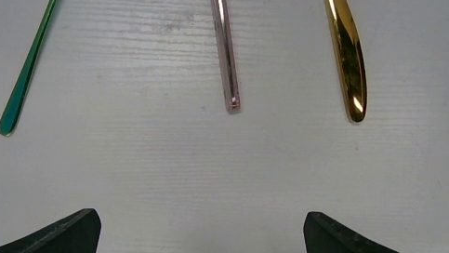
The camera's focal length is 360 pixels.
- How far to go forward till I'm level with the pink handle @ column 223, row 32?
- around 15.2 cm
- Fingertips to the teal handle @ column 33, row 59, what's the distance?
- around 18.7 cm
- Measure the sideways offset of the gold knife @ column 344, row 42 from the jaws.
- right 9.3 cm
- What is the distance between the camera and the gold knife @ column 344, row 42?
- around 24.6 cm
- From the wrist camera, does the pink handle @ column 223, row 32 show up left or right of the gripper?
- right
